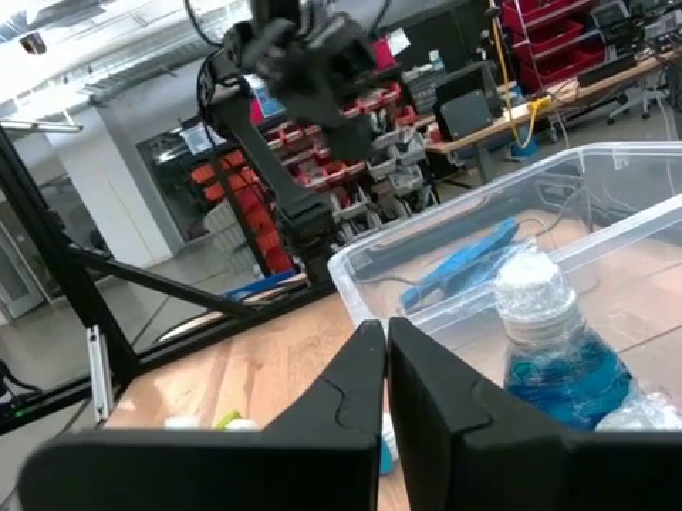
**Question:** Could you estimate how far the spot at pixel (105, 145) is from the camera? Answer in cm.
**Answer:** 469.2 cm

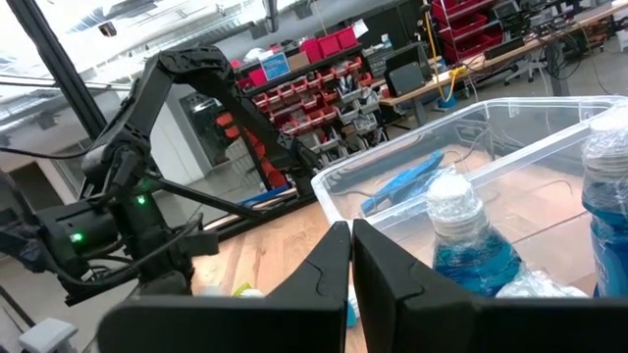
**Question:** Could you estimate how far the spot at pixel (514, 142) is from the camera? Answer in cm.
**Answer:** 38.1 cm

